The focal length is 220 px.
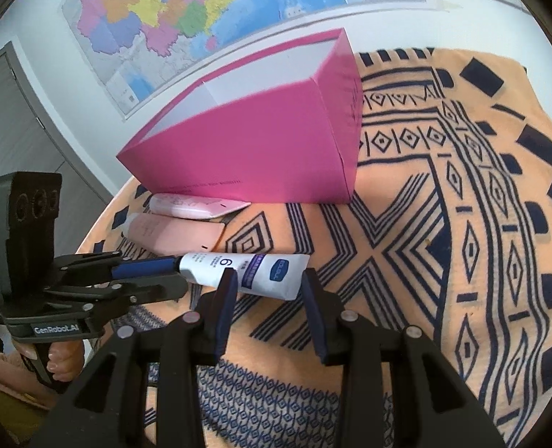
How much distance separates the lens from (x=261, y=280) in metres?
0.13

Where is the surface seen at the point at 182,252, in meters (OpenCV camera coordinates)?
(-0.090, 0.028, 0.201)

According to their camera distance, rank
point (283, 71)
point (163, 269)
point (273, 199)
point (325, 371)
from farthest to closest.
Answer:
1. point (283, 71)
2. point (273, 199)
3. point (163, 269)
4. point (325, 371)

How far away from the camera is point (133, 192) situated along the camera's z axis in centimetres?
41.2

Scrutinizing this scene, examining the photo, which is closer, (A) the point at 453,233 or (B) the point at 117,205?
(A) the point at 453,233

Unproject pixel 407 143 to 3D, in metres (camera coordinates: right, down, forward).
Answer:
(0.134, -0.080, 0.188)

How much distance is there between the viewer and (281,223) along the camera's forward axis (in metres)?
0.19

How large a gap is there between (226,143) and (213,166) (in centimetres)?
3.8

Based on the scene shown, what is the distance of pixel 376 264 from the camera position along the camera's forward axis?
13.3 centimetres

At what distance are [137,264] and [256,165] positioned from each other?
0.13m

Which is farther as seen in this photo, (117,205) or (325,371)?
(117,205)

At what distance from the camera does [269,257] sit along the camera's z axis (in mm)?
136

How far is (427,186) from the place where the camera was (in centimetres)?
14.9

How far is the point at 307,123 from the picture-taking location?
0.411 feet

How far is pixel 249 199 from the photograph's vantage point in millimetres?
220

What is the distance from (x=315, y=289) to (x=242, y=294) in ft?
0.26

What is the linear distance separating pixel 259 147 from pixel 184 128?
0.219 ft

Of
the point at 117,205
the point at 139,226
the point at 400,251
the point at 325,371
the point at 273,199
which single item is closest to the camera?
the point at 325,371

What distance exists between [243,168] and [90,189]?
1.44 m

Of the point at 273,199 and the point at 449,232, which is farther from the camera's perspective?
the point at 273,199

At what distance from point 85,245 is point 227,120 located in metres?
0.47

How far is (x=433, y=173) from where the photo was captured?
153mm

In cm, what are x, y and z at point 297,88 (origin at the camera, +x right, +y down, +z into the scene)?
(1.2, -7.5, 10.7)
